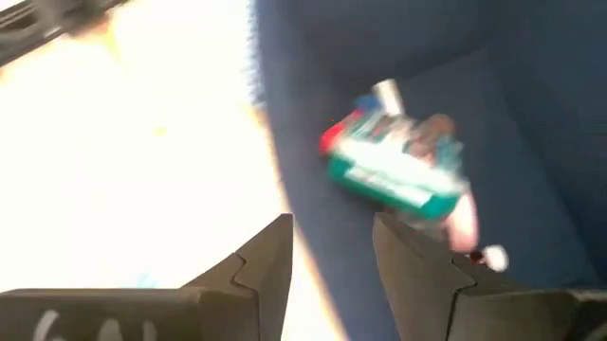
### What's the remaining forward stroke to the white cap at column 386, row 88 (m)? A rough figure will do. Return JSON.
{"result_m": 0.35}

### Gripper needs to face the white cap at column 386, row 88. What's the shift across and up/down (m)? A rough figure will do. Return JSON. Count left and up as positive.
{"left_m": -0.10, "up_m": 0.01}

